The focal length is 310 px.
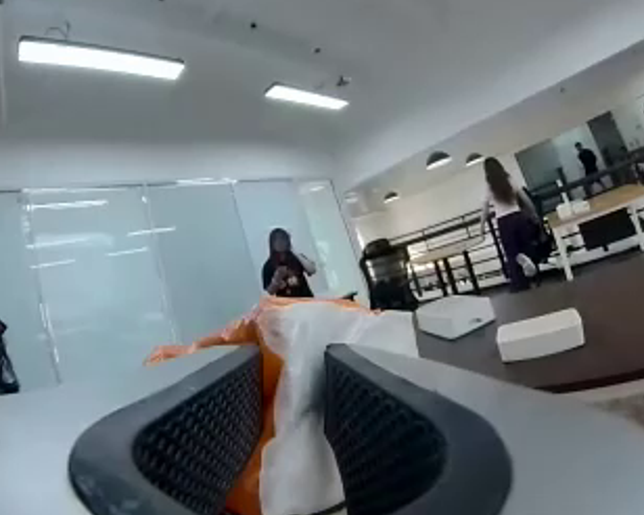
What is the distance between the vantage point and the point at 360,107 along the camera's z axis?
184.97 inches

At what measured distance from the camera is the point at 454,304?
126.1 cm

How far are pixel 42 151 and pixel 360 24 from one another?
381.6 cm

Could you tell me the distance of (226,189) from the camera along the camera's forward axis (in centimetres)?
360.2

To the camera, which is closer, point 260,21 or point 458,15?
point 260,21

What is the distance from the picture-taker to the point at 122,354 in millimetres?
2495

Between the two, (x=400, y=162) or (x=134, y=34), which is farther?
(x=400, y=162)

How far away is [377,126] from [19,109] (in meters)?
4.67

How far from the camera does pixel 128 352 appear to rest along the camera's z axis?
253.4cm

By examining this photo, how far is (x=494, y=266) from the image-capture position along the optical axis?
445.3cm

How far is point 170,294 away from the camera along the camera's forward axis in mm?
2914

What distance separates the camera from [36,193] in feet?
7.01

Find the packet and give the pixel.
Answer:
[289, 430]

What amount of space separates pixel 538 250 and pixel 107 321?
437.0 cm

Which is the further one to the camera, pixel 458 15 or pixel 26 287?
pixel 458 15

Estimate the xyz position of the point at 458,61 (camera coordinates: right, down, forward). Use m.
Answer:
(1.952, -2.592, 3.627)

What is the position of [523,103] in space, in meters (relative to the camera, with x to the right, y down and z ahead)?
(2.650, -1.849, 3.382)

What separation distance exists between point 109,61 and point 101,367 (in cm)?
245.1
